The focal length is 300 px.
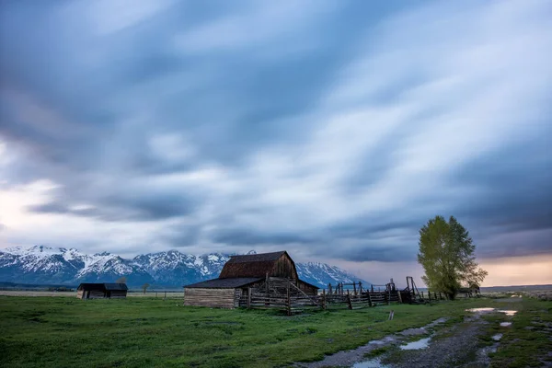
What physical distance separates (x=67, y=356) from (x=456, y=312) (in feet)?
107

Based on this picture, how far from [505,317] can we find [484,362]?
1676 centimetres

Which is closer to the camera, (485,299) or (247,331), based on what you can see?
(247,331)

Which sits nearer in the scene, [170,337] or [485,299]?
[170,337]

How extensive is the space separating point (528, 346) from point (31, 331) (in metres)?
26.8

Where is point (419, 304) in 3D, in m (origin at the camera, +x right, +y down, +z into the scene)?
(22.49, 19.02, 47.41)

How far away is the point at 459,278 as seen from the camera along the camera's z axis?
56094 mm

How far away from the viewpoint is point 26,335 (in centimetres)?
1750

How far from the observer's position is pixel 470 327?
742 inches

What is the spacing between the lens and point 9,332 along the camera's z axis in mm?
18594

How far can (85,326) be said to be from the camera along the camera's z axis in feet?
71.2

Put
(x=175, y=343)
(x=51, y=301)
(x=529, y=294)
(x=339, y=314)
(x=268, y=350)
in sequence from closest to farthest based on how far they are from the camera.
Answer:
1. (x=268, y=350)
2. (x=175, y=343)
3. (x=339, y=314)
4. (x=51, y=301)
5. (x=529, y=294)

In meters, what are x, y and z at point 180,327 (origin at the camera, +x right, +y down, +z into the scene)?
(-6.20, 9.38, 19.64)

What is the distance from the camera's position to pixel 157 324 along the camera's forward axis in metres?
22.1

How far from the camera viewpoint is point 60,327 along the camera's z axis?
2081cm

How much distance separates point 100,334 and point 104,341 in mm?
2589

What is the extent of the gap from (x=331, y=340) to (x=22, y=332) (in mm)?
18889

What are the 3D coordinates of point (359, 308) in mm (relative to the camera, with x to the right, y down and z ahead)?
(10794, 16162, 39094)

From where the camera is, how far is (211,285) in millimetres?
43625

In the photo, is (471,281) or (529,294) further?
(529,294)

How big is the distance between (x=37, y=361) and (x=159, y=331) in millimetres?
6896

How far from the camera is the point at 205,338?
54.4 feet

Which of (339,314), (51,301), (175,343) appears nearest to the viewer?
(175,343)
